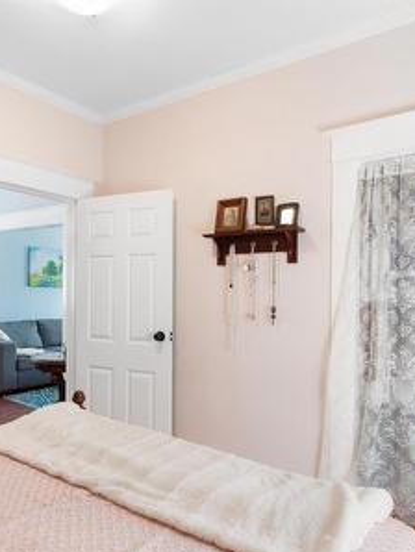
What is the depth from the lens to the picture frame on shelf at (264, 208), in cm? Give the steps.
Edges: (264, 195), (264, 226)
Physical size across the view: about 18.4 cm
Size in pixels = 226 - 195 = 31 px
Focal length: about 470 px
Depth = focal length * physical size / size in pixels = 470 * 18.4 / 31 = 279.0 cm
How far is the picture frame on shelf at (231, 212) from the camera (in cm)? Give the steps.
Edges: (231, 197), (231, 232)
Physical size across the view: about 21.2 cm
Size in pixels = 232 - 197 = 35 px
Depth = focal length * physical size / size in pixels = 470 * 21.2 / 35 = 284.7 cm
